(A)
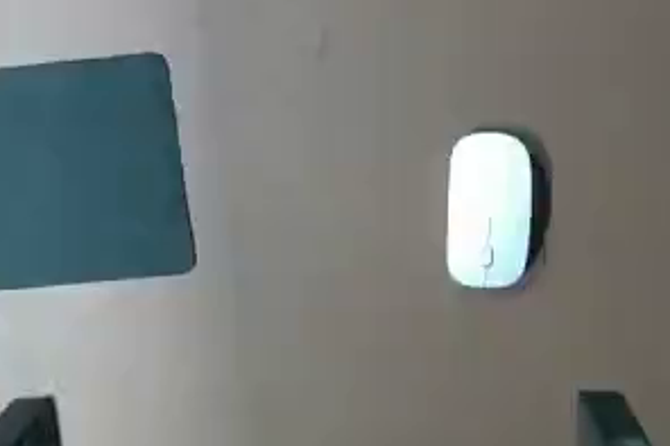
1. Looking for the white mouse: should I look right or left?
right
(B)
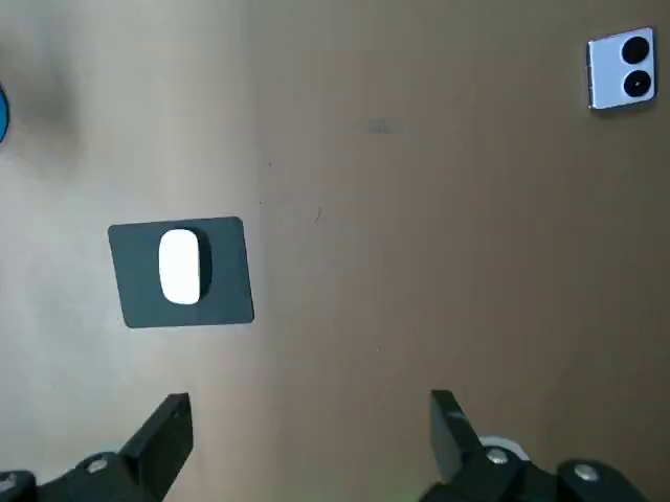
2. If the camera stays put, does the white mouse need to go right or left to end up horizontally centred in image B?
right
